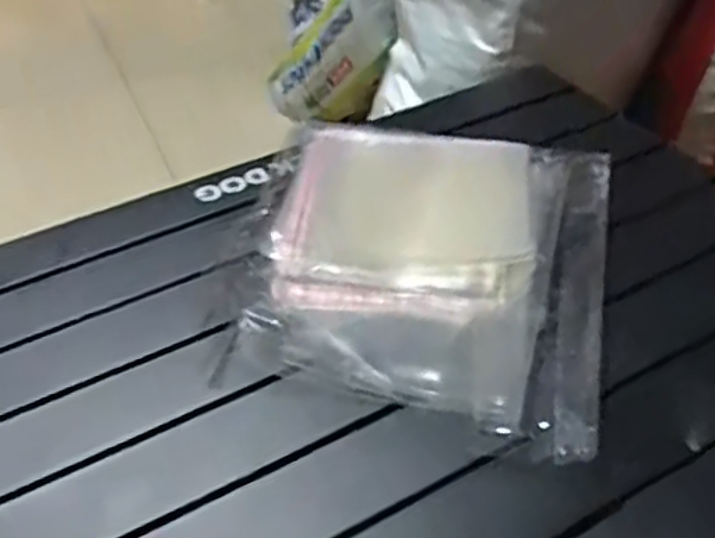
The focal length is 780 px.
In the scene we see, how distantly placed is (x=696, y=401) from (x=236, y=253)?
31.9 centimetres

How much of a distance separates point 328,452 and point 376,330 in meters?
0.095

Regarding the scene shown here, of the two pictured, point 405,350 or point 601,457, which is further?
point 405,350

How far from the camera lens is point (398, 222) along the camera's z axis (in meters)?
0.578

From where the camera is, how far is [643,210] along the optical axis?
0.617 metres

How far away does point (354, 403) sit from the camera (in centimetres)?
46.1

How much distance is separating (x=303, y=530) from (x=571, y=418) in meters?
0.163

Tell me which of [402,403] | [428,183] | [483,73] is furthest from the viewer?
[483,73]

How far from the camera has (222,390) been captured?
0.475 m

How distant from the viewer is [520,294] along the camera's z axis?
512mm

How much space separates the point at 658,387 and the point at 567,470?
8.8 centimetres

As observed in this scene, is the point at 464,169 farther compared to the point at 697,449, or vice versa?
the point at 464,169

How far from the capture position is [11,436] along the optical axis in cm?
45.9

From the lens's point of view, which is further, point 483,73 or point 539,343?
point 483,73

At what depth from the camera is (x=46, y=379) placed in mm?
493

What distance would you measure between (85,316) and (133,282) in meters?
0.039

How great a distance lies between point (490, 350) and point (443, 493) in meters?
0.102

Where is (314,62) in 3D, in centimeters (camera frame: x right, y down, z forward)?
(-7.5, -36.2, 136.9)

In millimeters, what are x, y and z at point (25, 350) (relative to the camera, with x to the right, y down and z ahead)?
(-217, 53, 513)

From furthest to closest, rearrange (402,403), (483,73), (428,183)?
(483,73) > (428,183) > (402,403)

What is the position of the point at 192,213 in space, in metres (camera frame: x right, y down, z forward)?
(-0.129, -0.044, 0.611)

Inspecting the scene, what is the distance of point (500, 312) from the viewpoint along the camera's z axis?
504mm

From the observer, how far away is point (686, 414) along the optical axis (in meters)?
0.452
